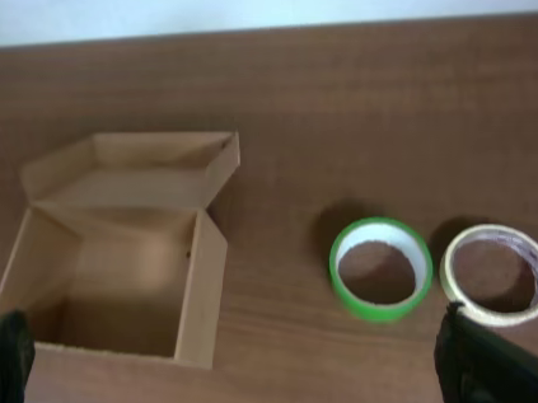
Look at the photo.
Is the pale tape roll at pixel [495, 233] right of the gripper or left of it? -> Right for the pale tape roll at pixel [495, 233].
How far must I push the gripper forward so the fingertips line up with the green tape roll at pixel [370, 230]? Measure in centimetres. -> Approximately 28.0 centimetres.
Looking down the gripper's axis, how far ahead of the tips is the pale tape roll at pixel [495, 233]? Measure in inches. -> Estimated 10.6 inches.
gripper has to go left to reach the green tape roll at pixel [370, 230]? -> no
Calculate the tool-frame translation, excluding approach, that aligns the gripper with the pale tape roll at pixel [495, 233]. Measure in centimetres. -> Move 24.9 centimetres right and 14.0 centimetres down.
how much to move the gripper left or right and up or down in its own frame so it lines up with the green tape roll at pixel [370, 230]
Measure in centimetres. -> It's 13.2 centimetres right and 14.4 centimetres down.
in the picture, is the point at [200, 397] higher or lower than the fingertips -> The point at [200, 397] is lower in the picture.
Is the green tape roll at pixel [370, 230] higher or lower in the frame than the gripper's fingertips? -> In the frame, the green tape roll at pixel [370, 230] appears higher than the gripper's fingertips.
